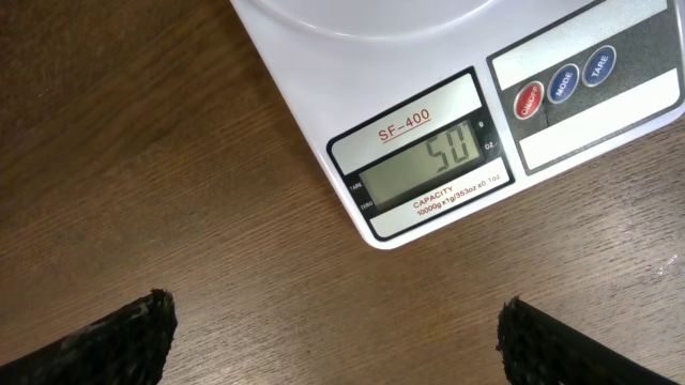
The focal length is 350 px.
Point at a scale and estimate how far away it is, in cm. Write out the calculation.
Location: (457, 96)
Edge pixels: (299, 124), (665, 124)
Apparent size = 665 - 299 = 366 px
True size: about 15.6 cm
Distance = focal length * true size / apparent size = 350 * 15.6 / 366 = 14.9 cm
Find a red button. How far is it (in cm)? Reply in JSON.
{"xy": [529, 99], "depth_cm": 14.3}
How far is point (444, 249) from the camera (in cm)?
18.4
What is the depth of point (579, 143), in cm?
15.0
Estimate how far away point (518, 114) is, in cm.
14.6
